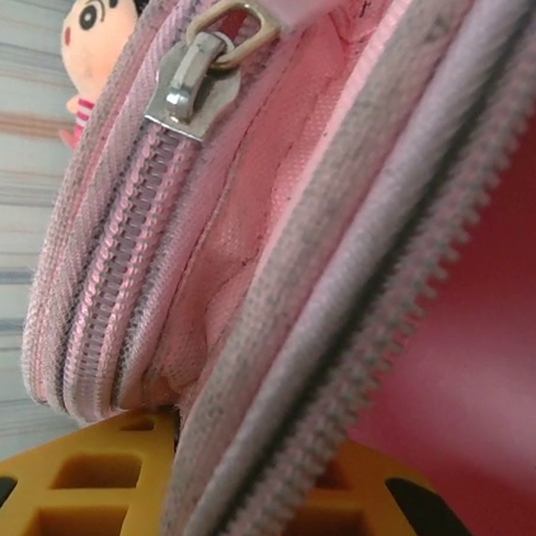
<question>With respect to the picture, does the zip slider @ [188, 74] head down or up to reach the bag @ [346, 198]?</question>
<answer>Down.</answer>
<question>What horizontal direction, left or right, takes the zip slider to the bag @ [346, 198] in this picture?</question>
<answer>Right.</answer>
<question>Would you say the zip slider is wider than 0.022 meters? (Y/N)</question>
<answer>N.</answer>
